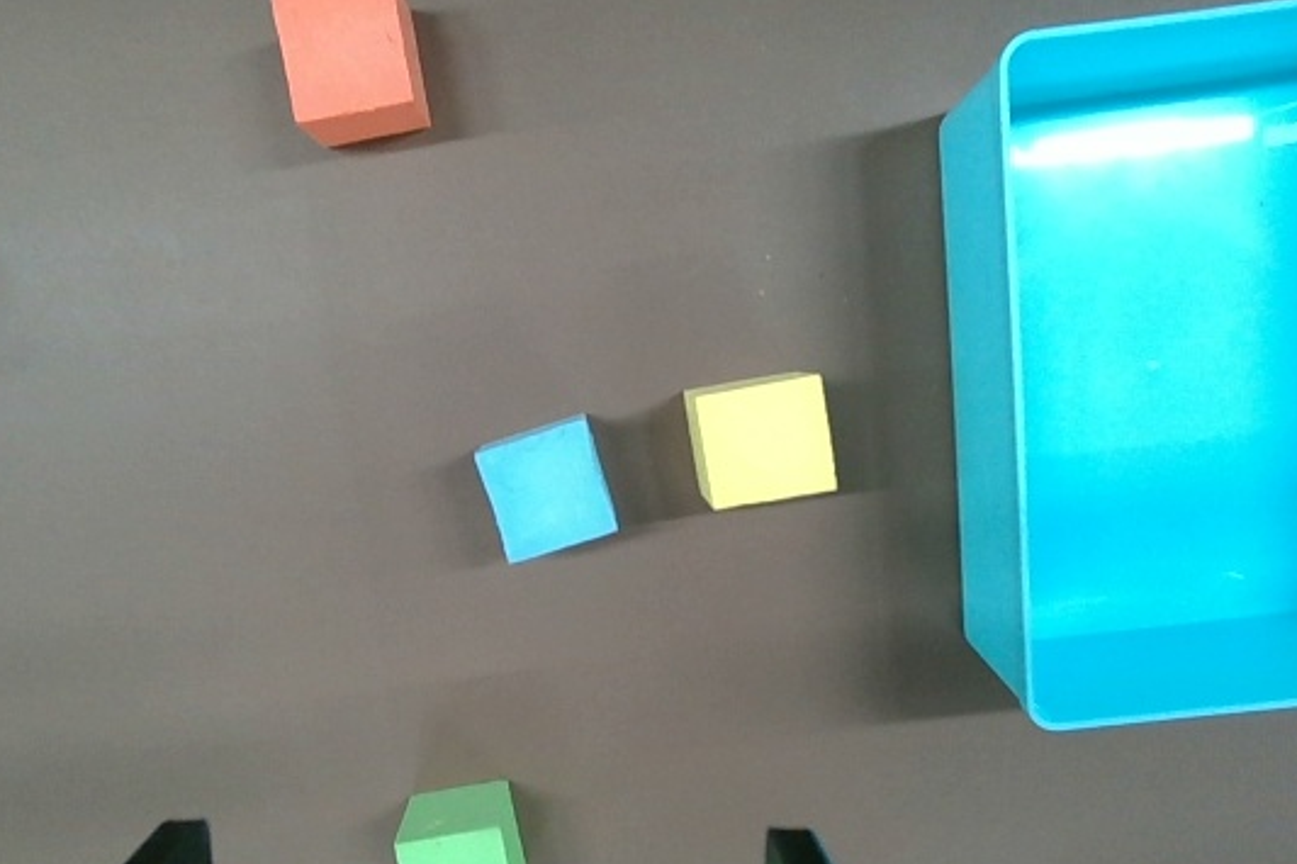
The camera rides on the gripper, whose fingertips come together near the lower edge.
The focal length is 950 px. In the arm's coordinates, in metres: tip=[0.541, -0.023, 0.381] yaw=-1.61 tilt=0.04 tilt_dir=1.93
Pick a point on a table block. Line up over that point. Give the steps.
Table block: at (760, 434)
Going straight down, the gripper lands at: (554, 537)
Offset right in the picture: about 0.105 m
Offset up in the picture: about 0.053 m
Picture right, in the arm's axes = (cos(yaw), sin(yaw)) = (cos(-1.61), sin(-1.61)) = (-0.039, -0.999)
Picture up, in the arm's axes = (-sin(yaw), cos(yaw)) = (0.999, -0.039)
Move = offset right * picture right + offset up * picture up = 0.105 * (-0.039, -0.999) + 0.053 * (0.999, -0.039) = (0.049, -0.107) m
Target = tip + move = (0.541, -0.023) + (0.049, -0.107) = (0.590, -0.130) m
Distance to move = sqrt(0.049^2 + (-0.107)^2) = 0.118 m
Lined up before the move (within 0.02 m)? 0.118 >= 0.02, so no
